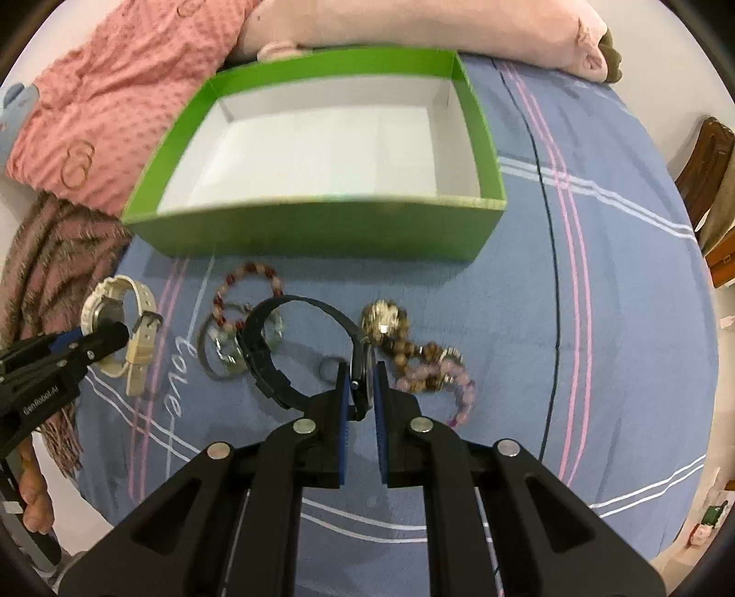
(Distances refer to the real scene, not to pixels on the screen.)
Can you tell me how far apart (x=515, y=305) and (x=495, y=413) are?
79 mm

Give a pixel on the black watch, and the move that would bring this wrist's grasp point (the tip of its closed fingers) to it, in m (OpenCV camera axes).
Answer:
[294, 349], offset (-0.049, -0.002, 0.063)

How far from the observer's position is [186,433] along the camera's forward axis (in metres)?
0.18

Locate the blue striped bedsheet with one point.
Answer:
(596, 276)

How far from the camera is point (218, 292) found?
0.690ft

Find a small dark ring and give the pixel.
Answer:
[328, 366]

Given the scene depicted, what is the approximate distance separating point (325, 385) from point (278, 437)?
0.370 ft

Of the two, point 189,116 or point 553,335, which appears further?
point 189,116

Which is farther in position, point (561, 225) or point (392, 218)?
point (561, 225)

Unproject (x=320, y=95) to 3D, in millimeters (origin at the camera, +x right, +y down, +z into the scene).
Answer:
(-47, -227, 252)

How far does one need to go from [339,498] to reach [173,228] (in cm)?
22.7

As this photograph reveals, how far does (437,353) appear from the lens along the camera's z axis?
177mm

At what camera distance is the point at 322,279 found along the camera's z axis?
0.21 m

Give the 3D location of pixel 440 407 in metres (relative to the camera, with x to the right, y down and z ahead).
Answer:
(0.051, 0.070, 0.172)

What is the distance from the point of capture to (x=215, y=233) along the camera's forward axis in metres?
0.18

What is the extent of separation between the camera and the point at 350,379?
115 millimetres

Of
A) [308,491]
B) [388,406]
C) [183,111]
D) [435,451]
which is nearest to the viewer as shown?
[435,451]

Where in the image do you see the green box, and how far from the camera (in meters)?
[321,229], 0.173 meters

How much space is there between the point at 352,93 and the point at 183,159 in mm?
192

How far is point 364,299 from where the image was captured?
0.20 meters

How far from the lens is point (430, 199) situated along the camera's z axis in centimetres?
13.5

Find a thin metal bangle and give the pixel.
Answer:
[203,353]
